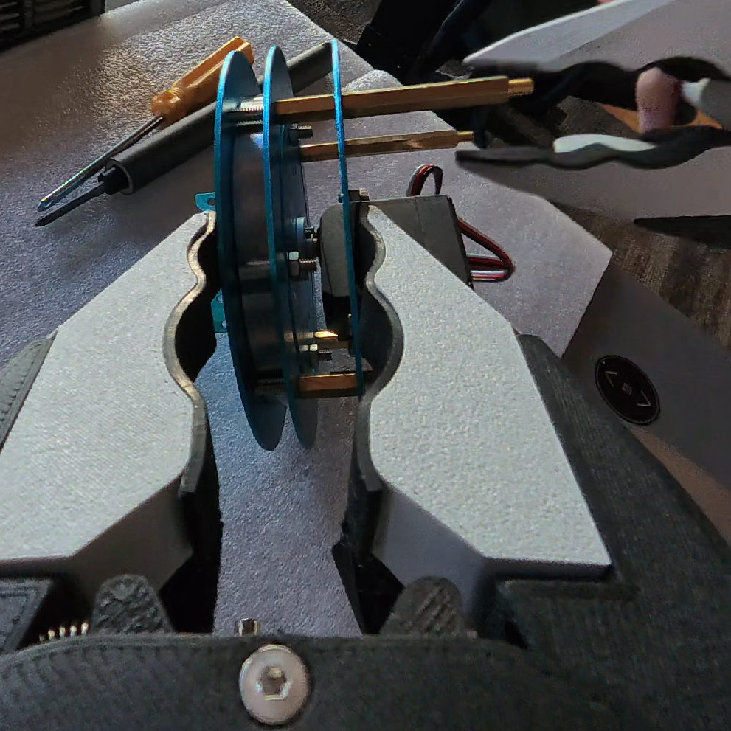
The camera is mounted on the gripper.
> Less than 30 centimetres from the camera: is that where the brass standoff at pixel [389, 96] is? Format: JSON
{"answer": true}
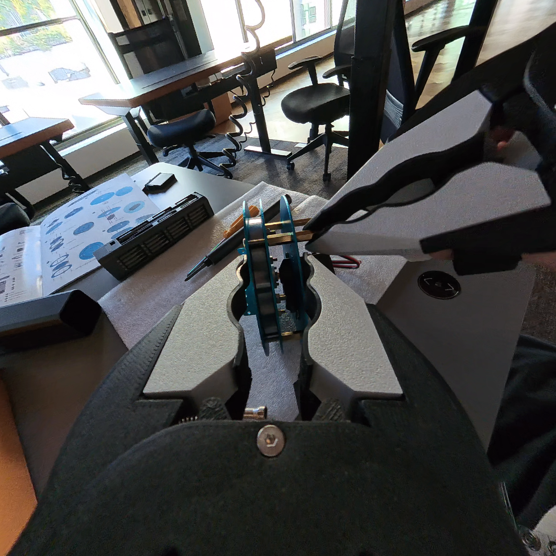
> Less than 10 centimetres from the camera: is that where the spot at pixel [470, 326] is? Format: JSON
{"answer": false}
